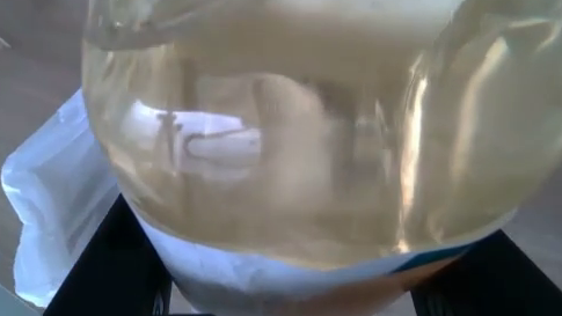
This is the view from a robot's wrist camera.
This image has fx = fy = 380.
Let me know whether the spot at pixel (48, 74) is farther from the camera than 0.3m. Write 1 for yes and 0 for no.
1
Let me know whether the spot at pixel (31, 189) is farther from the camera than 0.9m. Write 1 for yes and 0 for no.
0
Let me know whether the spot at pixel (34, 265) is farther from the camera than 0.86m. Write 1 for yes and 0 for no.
0
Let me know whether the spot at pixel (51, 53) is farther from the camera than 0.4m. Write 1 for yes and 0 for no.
1
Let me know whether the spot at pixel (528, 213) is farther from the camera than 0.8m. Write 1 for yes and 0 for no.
0
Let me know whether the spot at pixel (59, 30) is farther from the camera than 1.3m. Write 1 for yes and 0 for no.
0
